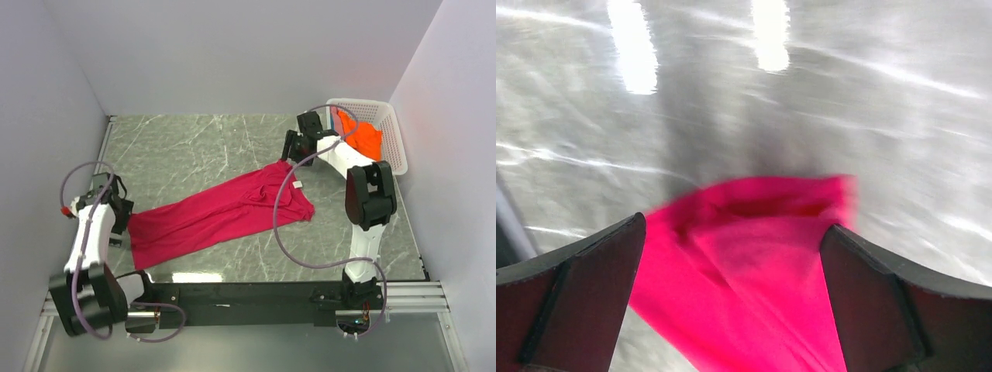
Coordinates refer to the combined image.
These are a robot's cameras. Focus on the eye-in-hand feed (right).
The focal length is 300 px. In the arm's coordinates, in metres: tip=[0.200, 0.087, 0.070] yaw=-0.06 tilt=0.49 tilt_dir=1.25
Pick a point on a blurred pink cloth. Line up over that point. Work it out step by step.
Blurred pink cloth: pixel (752, 264)
Going straight down, the gripper lands at: (722, 177)
Offset right in the picture ≈ 0.020 m
Offset up in the picture ≈ -0.065 m
Picture right, in the arm's axes = (cos(yaw), sin(yaw)) = (cos(-0.06), sin(-0.06)) = (0.998, -0.060)
Picture up, in the arm's axes = (-sin(yaw), cos(yaw)) = (0.060, 0.998)
Move = offset right × picture right + offset up × picture up = 0.020 × (0.998, -0.060) + (-0.065) × (0.060, 0.998) = (0.016, -0.066) m
Goal = tip + move = (0.200, 0.087) + (0.016, -0.066) = (0.216, 0.021) m
Distance to move = √(0.016² + (-0.066)²) = 0.068 m
Lined up before the move (within 0.02 m)? 0.068 ≥ 0.02, so no
